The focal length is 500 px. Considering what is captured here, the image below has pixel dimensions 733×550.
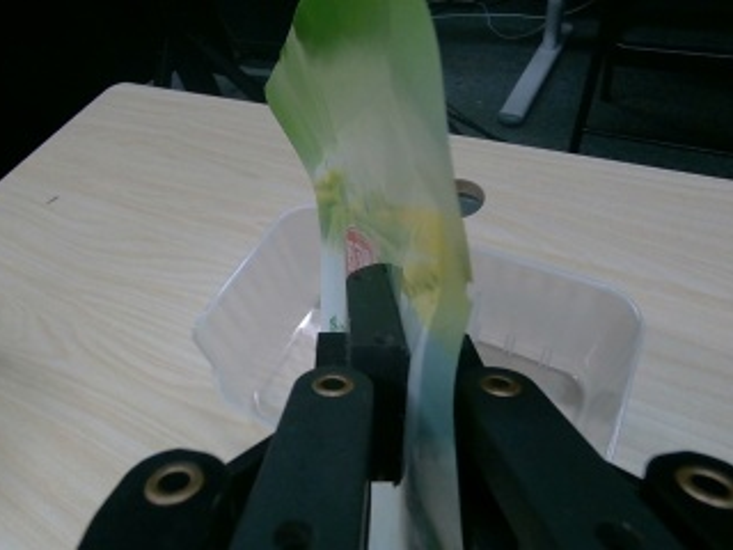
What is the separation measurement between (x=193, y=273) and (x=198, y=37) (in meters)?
1.343

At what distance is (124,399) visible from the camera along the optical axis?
389 millimetres

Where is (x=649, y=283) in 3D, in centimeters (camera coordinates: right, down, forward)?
(21.1, 0.6, 38.2)

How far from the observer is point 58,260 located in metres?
0.499

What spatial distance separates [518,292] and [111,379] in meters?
0.328

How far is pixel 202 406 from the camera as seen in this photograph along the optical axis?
375mm

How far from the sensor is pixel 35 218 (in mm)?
546

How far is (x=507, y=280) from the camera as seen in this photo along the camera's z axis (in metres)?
0.313

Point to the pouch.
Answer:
(379,173)

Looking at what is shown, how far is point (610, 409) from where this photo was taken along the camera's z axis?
26.6 cm

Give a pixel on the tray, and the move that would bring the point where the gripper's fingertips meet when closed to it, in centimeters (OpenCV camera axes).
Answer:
(253, 301), offset (-8.3, 1.2, 23.5)

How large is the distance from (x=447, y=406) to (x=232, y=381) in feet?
0.979

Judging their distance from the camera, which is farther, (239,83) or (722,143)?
(239,83)

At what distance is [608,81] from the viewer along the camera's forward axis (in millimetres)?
1433

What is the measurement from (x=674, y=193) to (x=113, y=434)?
494 mm

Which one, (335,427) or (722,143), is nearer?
(335,427)

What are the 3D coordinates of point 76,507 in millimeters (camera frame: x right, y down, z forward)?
(-207, 166, 343)

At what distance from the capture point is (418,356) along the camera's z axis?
0.079 metres

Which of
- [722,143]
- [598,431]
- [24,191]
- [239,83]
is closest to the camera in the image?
[598,431]
